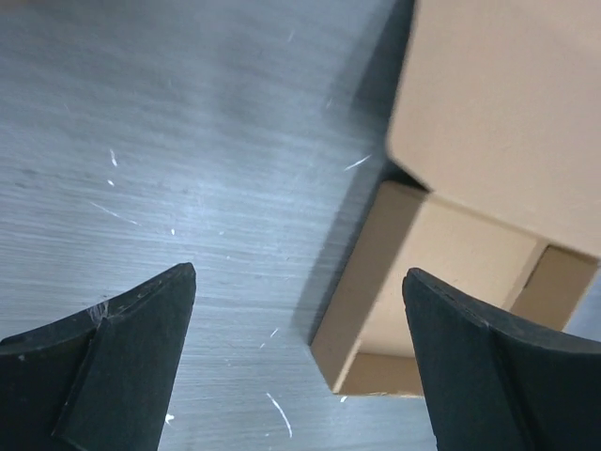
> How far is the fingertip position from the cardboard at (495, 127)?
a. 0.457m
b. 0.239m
b
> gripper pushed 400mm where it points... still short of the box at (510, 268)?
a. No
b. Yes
a
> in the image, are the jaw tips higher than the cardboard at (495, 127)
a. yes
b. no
b
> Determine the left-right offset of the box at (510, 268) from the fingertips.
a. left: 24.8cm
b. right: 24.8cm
b
